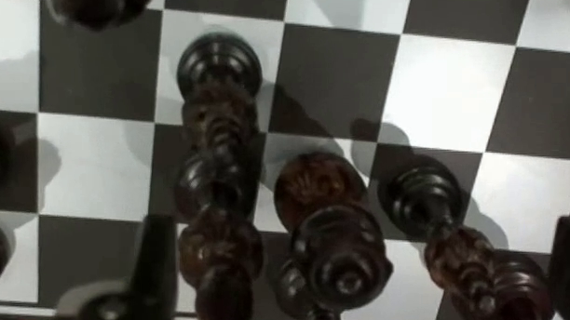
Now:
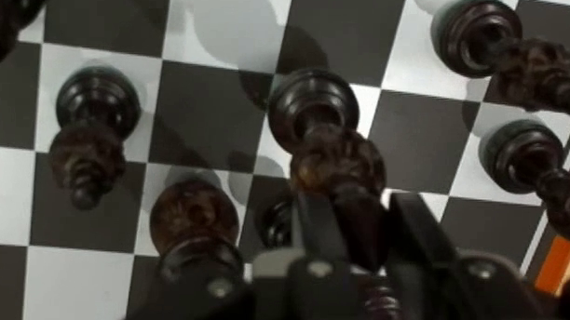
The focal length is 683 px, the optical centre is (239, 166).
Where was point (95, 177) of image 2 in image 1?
[234, 134]
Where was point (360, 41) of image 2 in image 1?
out of view
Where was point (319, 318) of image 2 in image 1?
on the gripper
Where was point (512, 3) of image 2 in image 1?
out of view
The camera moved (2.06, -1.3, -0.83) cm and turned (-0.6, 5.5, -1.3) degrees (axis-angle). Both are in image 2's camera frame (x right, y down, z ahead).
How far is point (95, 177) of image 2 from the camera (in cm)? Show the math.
In image 1: (234, 134)
Lens distortion: small
Without the rotation = (234, 134) rotated by (0.6, -5.5, 1.3) degrees = (169, 126)
Parallax in x = 169 - 95 = 74 px
Pixels from centre = 169 - 239 = -70 px
Depth = (focal length * move right - pixels from centre * move ahead) / parallax = (683 * 2.06 - (-70) * (-0.83)) / 74 = (1406.98 - 58.1) / 74 = 1348.88 / 74 = 18.2 cm
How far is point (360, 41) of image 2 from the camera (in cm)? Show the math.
In image 1: out of view, so can't triangulate
Estimated depth: about 23.7 cm
